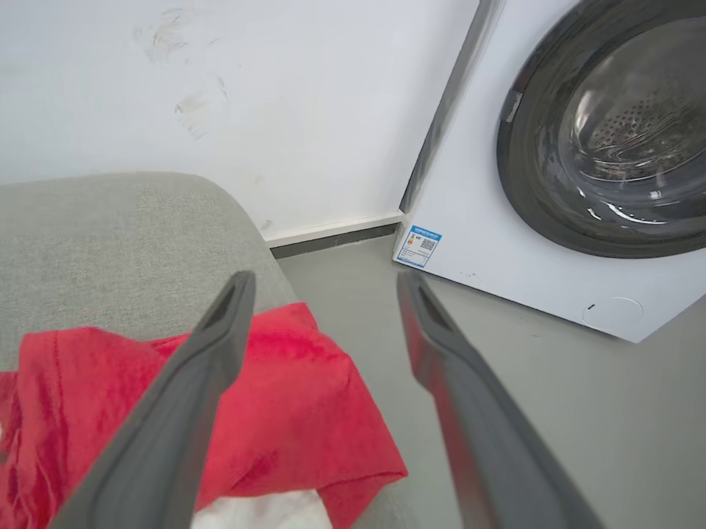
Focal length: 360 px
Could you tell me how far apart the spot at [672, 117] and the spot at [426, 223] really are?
17.8 in.
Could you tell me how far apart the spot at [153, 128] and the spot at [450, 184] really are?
22.1 in.
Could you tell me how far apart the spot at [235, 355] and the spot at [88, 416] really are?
5.7 in.
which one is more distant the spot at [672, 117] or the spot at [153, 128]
The spot at [672, 117].
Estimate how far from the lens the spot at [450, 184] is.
30.0 in.
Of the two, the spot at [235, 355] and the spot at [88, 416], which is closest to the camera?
The spot at [235, 355].
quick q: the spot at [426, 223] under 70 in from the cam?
Yes.
